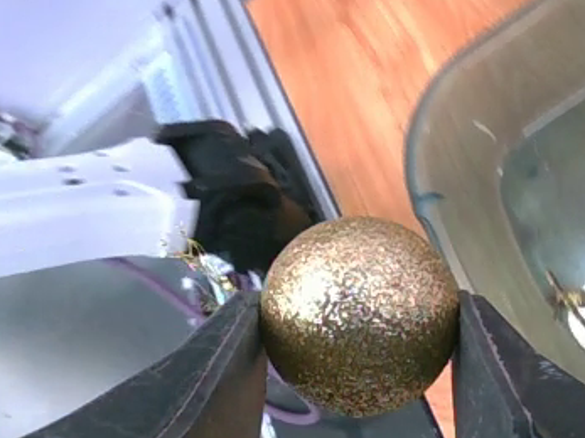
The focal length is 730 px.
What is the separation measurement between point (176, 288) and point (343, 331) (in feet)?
1.73

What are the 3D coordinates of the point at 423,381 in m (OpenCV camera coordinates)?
(0.025, 0.031, 0.134)

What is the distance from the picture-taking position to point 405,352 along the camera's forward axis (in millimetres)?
129

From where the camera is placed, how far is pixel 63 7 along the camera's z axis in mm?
709

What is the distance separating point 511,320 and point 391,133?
0.18 m

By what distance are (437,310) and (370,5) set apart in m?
0.52

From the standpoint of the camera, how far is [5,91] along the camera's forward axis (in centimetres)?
77.3

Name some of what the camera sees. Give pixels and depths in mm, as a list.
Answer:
- tray (457, 140): 475 mm
- gold glitter ball (359, 314): 128 mm

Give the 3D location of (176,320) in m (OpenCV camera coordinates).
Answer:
(-0.098, 0.088, 0.634)

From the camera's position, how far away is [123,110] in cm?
74.9

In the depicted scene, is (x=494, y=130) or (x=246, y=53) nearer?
(x=494, y=130)

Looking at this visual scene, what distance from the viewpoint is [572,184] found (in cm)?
47.3

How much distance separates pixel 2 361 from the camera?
74.7 centimetres

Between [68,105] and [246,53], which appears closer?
[246,53]

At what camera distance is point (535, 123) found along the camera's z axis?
0.50m

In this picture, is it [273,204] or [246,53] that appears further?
[246,53]

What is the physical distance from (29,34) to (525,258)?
52.1 cm

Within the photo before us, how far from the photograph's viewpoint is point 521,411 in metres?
0.08
